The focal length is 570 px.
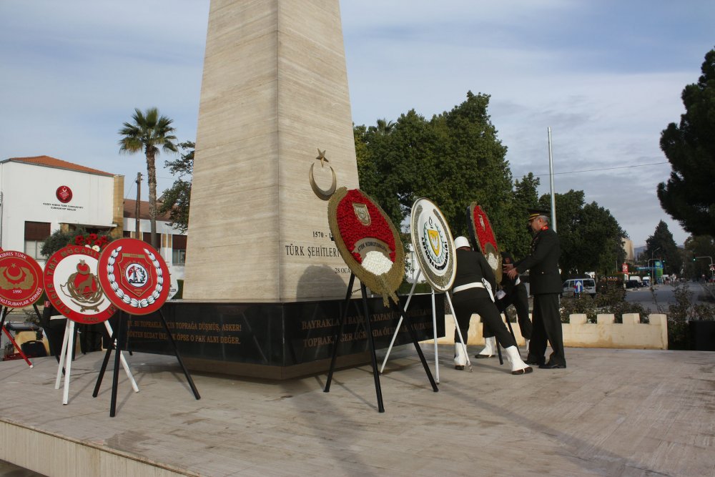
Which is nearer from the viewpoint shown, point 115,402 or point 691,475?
point 691,475

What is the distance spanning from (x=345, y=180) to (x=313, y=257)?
5.25ft

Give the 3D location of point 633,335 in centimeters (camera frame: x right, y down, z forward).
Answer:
(503, 176, 1034)

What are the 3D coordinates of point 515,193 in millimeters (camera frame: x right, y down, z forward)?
(12003, -3414, 42969)

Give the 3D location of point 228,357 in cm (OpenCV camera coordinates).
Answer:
(-155, 142, 680)

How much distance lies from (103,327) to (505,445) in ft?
28.8

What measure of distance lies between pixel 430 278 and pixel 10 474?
4651mm

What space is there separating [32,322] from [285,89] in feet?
32.4

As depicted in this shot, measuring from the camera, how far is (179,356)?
20.7 feet

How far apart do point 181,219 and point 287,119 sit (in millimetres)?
33771

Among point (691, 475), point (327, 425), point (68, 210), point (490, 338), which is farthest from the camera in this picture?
point (68, 210)

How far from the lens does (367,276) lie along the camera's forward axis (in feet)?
19.3

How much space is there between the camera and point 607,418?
4852mm

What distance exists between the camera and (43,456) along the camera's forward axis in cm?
478

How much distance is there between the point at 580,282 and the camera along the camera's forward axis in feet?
133

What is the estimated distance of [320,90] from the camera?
8.96m

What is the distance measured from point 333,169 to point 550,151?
26.4m

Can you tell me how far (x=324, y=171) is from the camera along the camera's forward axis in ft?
28.5

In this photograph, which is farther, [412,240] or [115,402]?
[412,240]

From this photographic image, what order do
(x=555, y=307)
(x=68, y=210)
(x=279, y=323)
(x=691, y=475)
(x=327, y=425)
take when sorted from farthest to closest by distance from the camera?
(x=68, y=210), (x=555, y=307), (x=279, y=323), (x=327, y=425), (x=691, y=475)

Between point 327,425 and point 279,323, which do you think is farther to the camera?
point 279,323

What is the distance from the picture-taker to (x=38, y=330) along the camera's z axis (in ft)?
38.8

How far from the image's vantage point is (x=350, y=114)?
31.6 feet
